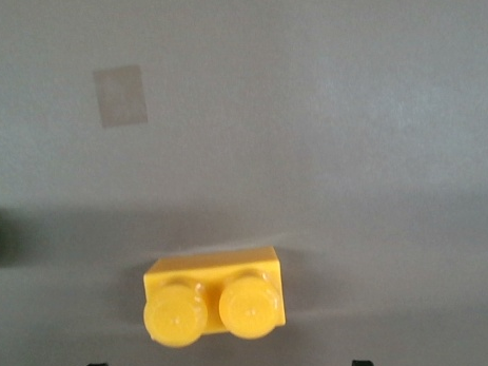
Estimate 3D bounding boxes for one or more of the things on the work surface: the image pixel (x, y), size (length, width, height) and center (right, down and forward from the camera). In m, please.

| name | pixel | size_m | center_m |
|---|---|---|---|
| yellow toy brick | [239, 292] | [0.061, 0.032, 0.052] | [-0.014, 0.051, 0.193] |

